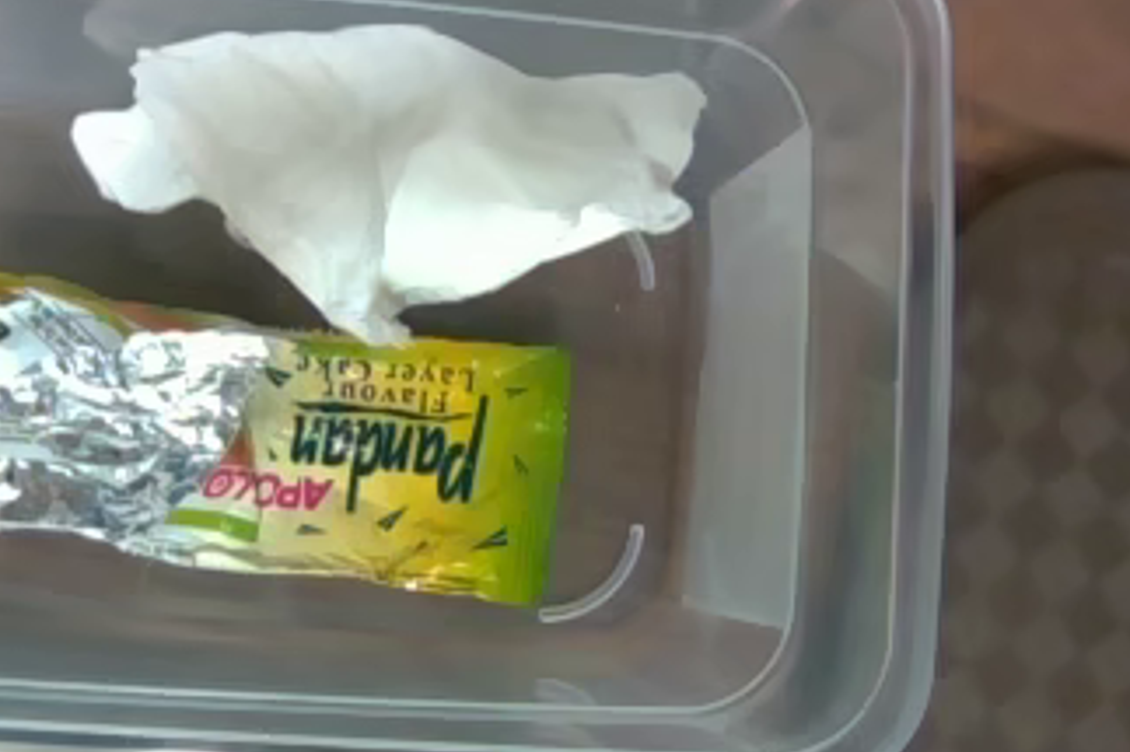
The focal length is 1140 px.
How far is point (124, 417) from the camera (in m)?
0.222
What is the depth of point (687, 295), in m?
0.266
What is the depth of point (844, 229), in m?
0.182
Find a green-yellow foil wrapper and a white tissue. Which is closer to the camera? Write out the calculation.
Green-yellow foil wrapper: at (383, 480), depth ≈ 24.1 cm
White tissue: at (414, 173), depth ≈ 20.7 cm
Comparison: 20.7 < 24.1
Closer to the camera: white tissue
